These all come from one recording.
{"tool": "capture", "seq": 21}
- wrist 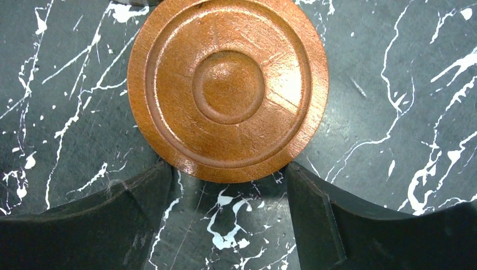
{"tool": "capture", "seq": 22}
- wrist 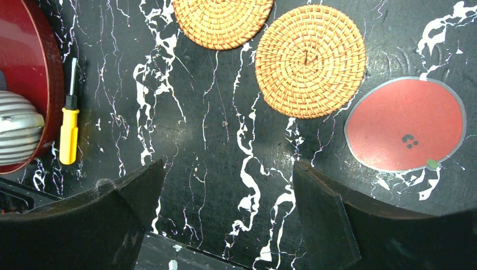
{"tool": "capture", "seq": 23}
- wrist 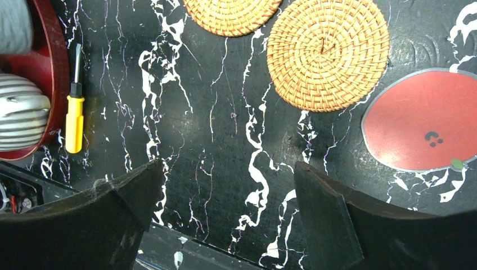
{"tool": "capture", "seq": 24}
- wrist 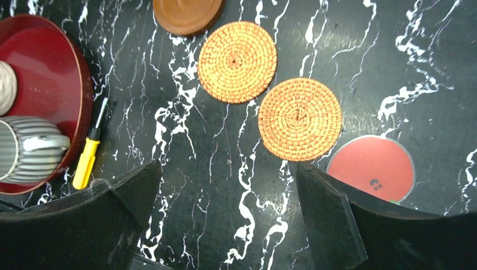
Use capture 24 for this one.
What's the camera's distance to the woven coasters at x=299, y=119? The woven coasters at x=299, y=119 lie at roughly 0.288 m from the camera.
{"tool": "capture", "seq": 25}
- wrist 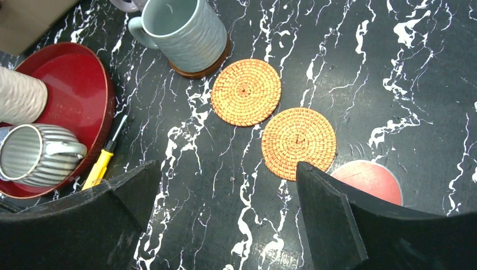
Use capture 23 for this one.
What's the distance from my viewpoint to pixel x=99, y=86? From the lens, pixel x=99, y=86 is about 0.310 m away.
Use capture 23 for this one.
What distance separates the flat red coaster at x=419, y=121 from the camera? The photo places the flat red coaster at x=419, y=121 at a depth of 0.191 m.
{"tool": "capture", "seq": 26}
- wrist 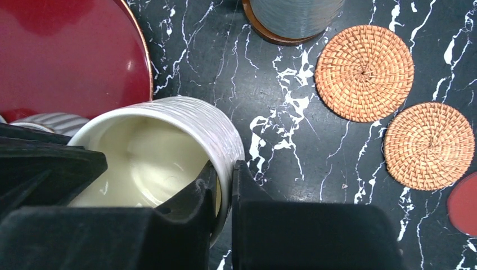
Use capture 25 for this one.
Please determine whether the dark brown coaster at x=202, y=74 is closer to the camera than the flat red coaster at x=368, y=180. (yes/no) no
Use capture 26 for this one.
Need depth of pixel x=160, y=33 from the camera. From the lens, pixel x=160, y=33 is about 0.283 m away.
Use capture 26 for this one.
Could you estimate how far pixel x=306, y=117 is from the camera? The camera sees pixel x=306, y=117 at a depth of 0.281 m.
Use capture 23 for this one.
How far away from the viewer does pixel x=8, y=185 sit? Pixel x=8, y=185 sits 0.432 m from the camera.
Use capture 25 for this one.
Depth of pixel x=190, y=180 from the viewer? Pixel x=190, y=180 is at a depth of 0.359 m.
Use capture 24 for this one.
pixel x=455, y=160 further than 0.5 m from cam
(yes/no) no
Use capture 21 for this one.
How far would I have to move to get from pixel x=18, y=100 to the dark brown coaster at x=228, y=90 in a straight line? Pixel x=18, y=100 and the dark brown coaster at x=228, y=90 sit about 0.126 m from each other.
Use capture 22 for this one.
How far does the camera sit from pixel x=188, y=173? Looking through the camera, pixel x=188, y=173 is about 0.290 m away.
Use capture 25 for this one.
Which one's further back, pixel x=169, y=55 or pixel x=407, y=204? Of pixel x=169, y=55 and pixel x=407, y=204, the one with the larger depth is pixel x=169, y=55.
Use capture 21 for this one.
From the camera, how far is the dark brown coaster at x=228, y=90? The dark brown coaster at x=228, y=90 appears at a camera distance of 0.135 m.
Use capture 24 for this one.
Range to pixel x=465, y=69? Looking through the camera, pixel x=465, y=69 is about 0.247 m away.
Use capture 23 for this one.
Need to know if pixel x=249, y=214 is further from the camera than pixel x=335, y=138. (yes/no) yes
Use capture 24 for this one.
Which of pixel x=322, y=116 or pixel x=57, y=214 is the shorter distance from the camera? Measured from the camera, the closer of pixel x=322, y=116 and pixel x=57, y=214 is pixel x=57, y=214.
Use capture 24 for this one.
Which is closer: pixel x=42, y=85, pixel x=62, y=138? Of pixel x=42, y=85 and pixel x=62, y=138, the camera is closer to pixel x=62, y=138.
